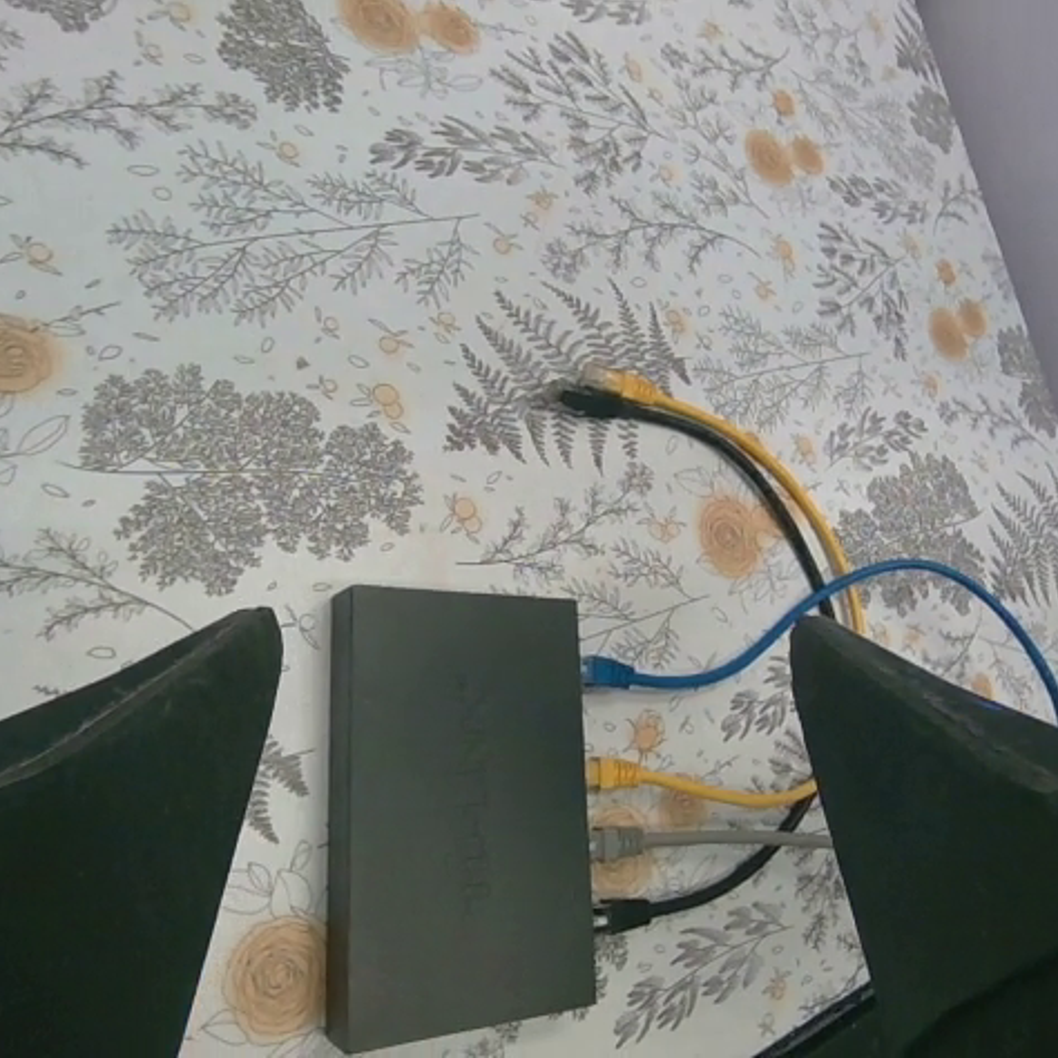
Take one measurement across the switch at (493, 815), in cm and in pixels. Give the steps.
Actual size ≈ 10.1 cm
Endpoints: (329, 819), (585, 814)
Size in the image = √((585 - 329)² + (819 - 814)²) = 256 px
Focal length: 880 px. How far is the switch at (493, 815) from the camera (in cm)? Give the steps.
Depth = focal length · actual size / size in the image = 880 · 10.1 / 256 = 34.7 cm
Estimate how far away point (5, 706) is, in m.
0.28
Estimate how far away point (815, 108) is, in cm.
60.2
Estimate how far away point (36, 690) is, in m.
0.29
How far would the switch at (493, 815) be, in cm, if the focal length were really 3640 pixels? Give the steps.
Depth = focal length · actual size / size in the image = 3640 · 10.1 / 256 = 143.6 cm
